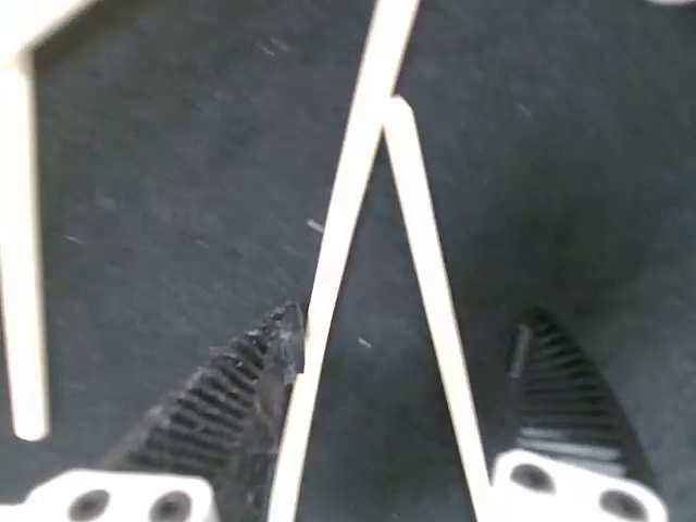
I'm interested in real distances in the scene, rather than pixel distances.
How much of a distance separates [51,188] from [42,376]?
48mm

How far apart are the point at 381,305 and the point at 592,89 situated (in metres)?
0.070

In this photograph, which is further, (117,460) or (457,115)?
(457,115)

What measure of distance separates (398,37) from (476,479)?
0.121m

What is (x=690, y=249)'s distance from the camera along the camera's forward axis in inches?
5.05

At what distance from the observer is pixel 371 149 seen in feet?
0.371

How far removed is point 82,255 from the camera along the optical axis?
114 mm

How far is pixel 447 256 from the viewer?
0.123m

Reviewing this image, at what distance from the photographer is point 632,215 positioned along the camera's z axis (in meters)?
0.124

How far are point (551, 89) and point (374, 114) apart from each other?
41 mm

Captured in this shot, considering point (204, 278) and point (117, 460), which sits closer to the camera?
point (117, 460)

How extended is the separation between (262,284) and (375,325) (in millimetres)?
31

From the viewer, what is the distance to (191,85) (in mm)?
106

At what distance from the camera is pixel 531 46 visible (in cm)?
11.0

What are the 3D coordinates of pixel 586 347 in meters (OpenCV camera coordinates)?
(0.066, 0.025, 0.134)

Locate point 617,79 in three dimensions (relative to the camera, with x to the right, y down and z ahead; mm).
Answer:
(63, -40, 114)

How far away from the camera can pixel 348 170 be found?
11.4 centimetres

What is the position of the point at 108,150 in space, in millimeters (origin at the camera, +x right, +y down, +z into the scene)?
(-51, -23, 108)

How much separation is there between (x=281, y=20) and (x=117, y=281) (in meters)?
0.069

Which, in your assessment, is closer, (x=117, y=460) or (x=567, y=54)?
(x=117, y=460)

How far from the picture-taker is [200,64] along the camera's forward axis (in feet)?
0.343
